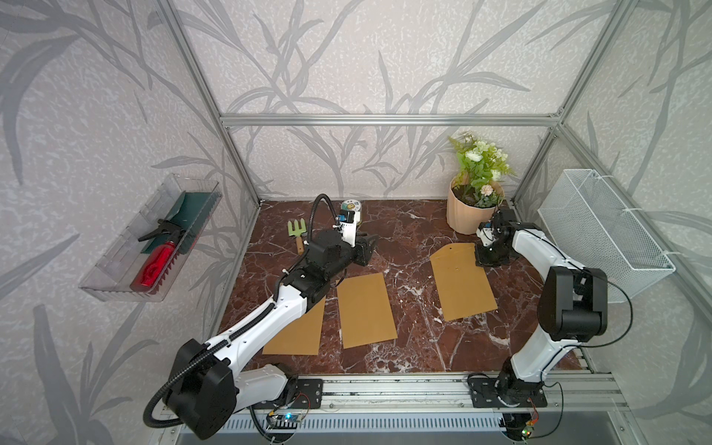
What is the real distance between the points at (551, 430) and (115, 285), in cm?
109.8
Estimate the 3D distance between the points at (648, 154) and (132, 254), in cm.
127.9
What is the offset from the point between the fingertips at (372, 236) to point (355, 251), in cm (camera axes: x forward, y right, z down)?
-8.6, -4.2, 3.5
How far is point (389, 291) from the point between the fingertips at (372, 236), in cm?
26.7
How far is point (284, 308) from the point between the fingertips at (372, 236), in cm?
33.1
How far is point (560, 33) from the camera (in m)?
0.783
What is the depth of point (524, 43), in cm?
80.5
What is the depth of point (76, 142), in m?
0.519
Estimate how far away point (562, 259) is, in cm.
54.1
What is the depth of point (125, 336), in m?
0.628
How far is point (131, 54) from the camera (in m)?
0.635
